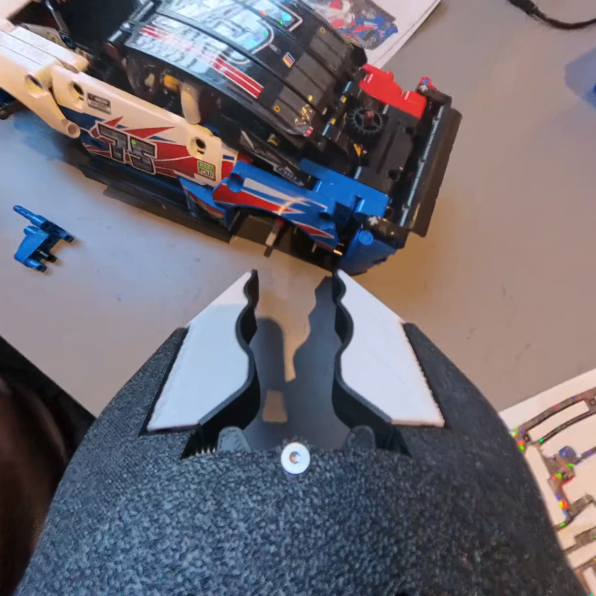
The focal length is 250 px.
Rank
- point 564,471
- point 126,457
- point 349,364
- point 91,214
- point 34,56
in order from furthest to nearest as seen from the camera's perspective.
point 91,214 → point 564,471 → point 34,56 → point 349,364 → point 126,457

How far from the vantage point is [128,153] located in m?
0.140

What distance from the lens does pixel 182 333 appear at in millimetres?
89

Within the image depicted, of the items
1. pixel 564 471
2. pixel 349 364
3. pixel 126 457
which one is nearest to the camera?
pixel 126 457

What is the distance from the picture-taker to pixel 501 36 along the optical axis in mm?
234

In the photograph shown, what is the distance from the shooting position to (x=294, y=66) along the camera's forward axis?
11.2 centimetres

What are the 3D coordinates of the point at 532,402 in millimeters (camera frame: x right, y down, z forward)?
(141, 63, 151)

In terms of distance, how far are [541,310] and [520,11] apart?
0.301 meters

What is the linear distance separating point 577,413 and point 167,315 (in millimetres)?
256

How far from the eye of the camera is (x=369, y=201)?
124 mm

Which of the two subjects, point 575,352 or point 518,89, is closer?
point 575,352

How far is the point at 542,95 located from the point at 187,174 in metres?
0.303

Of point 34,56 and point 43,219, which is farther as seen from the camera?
point 43,219

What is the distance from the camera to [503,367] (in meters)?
0.157

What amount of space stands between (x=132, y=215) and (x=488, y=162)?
27.0cm

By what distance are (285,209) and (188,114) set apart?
6.2 cm

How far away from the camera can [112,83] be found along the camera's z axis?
13.0 centimetres

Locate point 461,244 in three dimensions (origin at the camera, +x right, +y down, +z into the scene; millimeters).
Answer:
(116, -38, 178)

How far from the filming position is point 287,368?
5.97 inches

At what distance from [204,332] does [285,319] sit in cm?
7.4

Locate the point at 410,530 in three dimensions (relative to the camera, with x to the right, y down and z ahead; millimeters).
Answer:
(19, 39, 42)

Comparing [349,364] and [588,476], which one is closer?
[349,364]

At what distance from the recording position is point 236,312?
10.0cm
